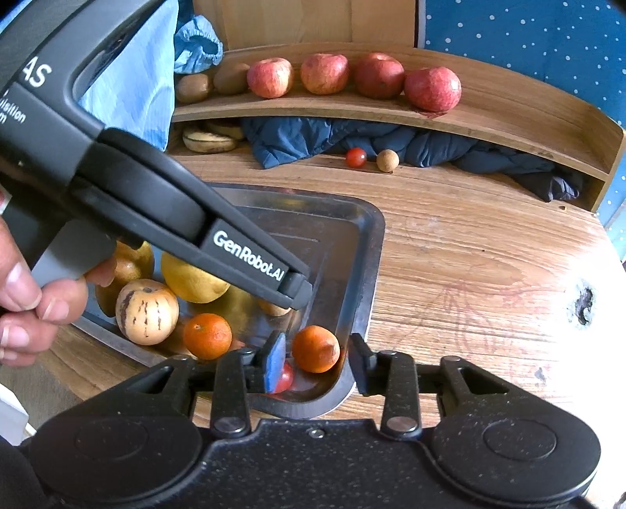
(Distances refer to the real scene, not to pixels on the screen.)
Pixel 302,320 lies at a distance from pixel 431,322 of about 3.7 in.
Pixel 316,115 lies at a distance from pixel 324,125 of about 0.6 in.
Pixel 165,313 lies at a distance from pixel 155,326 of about 0.5 in.
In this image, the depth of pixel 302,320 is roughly 8.1 in.
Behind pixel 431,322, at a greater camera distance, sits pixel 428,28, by 3.0 in.
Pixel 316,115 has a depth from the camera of 12.5 in.
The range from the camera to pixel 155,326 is 6.7 in.
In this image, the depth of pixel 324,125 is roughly 12.8 in.
